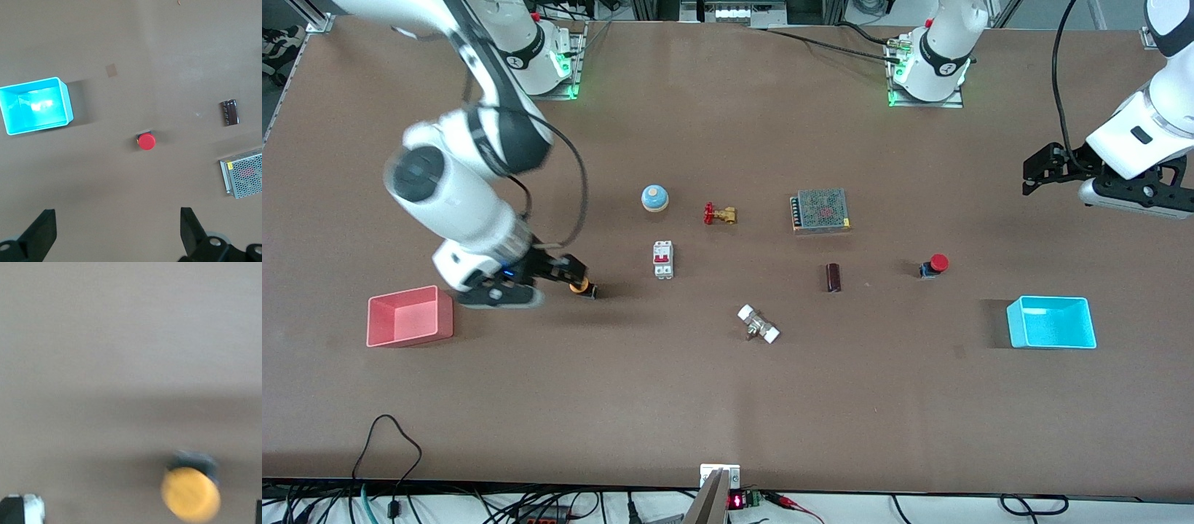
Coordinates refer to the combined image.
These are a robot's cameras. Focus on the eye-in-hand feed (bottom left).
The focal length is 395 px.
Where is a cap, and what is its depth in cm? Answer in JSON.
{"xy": [189, 493], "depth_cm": 30.2}
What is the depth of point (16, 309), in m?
0.394
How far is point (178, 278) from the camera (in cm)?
37.7
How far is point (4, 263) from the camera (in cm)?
39.5
